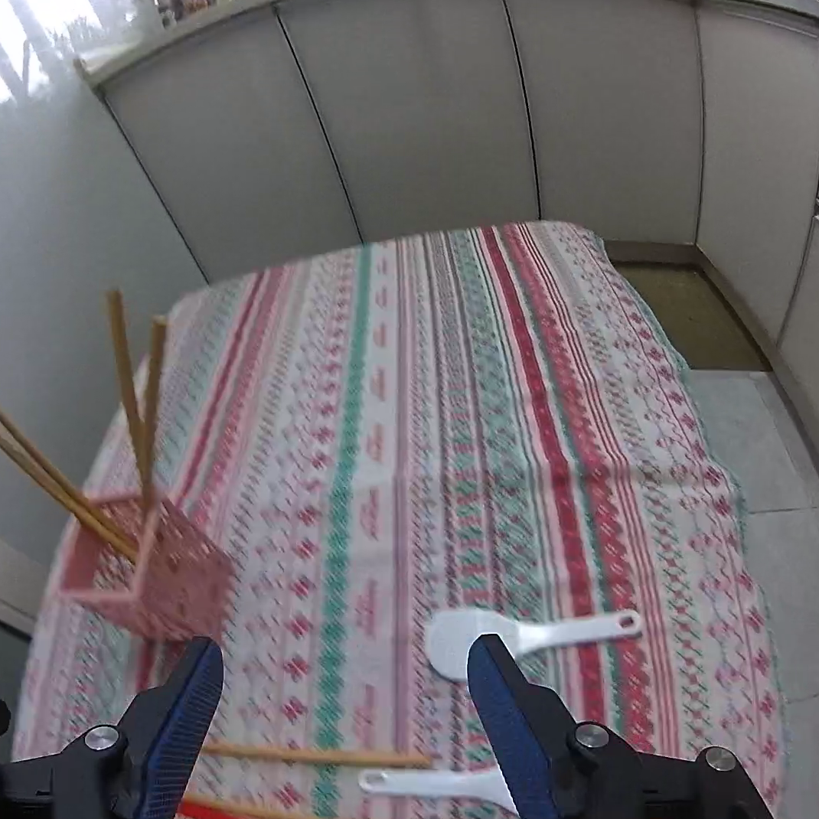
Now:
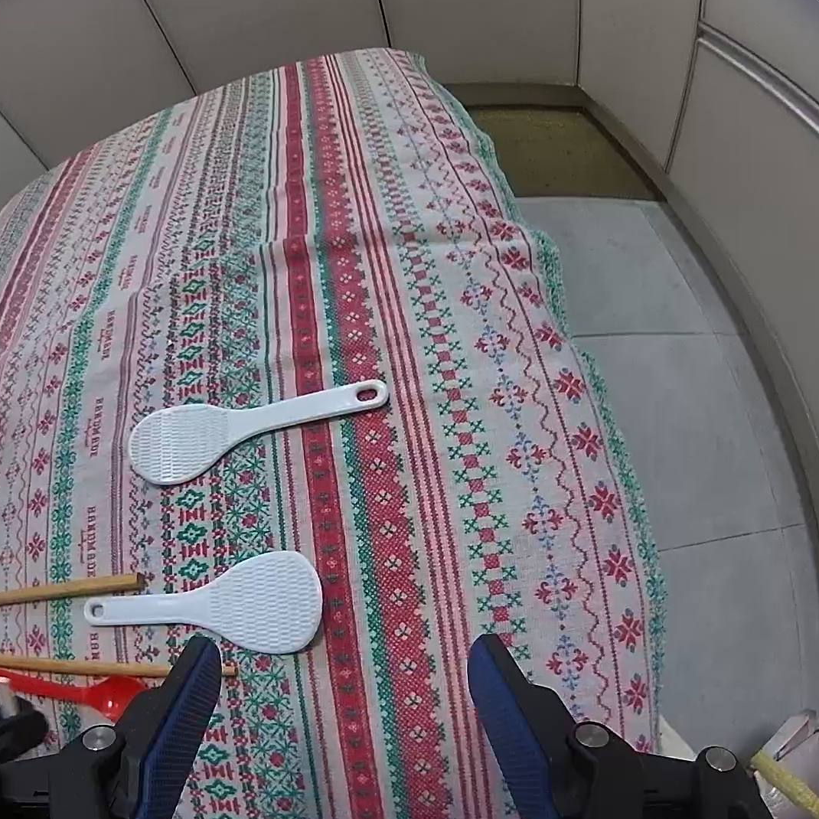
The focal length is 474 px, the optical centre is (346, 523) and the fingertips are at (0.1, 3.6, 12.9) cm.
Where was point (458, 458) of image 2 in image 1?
[684, 676]
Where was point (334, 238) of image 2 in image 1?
[593, 469]
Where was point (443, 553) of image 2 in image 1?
[671, 746]
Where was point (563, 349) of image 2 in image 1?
[753, 590]
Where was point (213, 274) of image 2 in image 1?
[486, 480]
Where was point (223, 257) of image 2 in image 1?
[491, 463]
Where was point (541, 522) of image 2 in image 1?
[731, 722]
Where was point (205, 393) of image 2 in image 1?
[491, 600]
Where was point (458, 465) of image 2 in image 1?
[684, 682]
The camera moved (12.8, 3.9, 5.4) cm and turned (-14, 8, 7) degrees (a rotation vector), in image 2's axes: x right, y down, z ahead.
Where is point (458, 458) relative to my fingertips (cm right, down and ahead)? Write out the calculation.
In image 1: (684, 676)
Lens distortion: too large to triangulate
Depth ≈ 20.6 cm
Right of the camera ≈ 5.0 cm
Down from the camera ≈ -2.9 cm
Offset = (right, down, depth) - fingertips = (5.0, -2.9, 20.6) - (0.1, 3.6, 12.9) = (4.9, -6.5, 7.7) cm
Would closing now pinch that exact spot? no
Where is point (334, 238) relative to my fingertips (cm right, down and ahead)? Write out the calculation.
In image 1: (593, 469)
Lens distortion: too large to triangulate
Depth ≈ 24.4 cm
Right of the camera ≈ -0.7 cm
Down from the camera ≈ -16.9 cm
Offset = (right, down, depth) - fingertips = (-0.7, -16.9, 24.4) - (0.1, 3.6, 12.9) = (-0.8, -20.5, 11.5) cm
Would closing now pinch that exact spot? no
